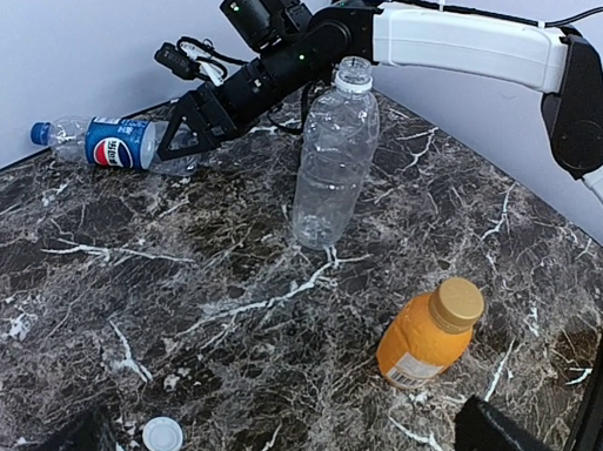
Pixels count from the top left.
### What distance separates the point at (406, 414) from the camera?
Its depth is about 32.9 centimeters.

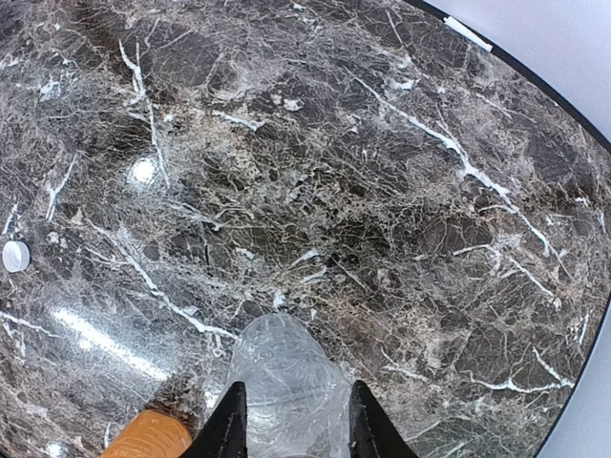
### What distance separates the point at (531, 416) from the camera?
Its depth is about 27.2 centimeters.

